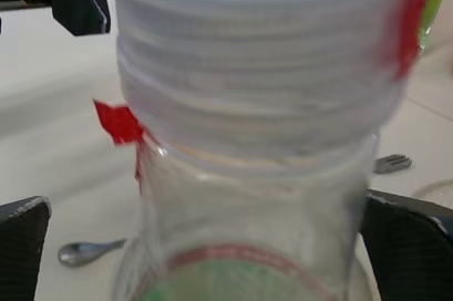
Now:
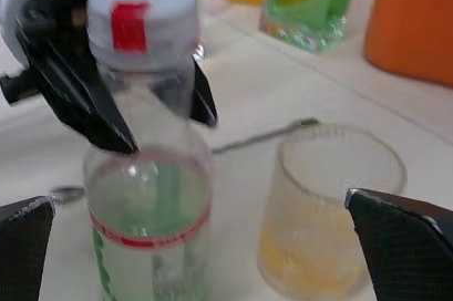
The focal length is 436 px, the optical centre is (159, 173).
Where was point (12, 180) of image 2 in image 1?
hidden
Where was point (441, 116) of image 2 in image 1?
out of view
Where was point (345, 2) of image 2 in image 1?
[433, 8]
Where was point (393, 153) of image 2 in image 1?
out of view
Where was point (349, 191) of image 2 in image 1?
on the gripper
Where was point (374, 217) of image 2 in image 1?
on the gripper
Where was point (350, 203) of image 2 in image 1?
on the gripper
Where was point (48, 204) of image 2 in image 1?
on the gripper
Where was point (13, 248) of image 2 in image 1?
on the gripper
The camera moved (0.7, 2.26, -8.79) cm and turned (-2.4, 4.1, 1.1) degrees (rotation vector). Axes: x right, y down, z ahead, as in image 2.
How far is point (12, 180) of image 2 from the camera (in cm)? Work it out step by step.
Match in image 1: hidden, so can't triangulate
Depth ≈ 36.2 cm
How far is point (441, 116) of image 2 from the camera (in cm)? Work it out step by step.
Match in image 1: out of view, so can't triangulate
Depth ≈ 41.0 cm
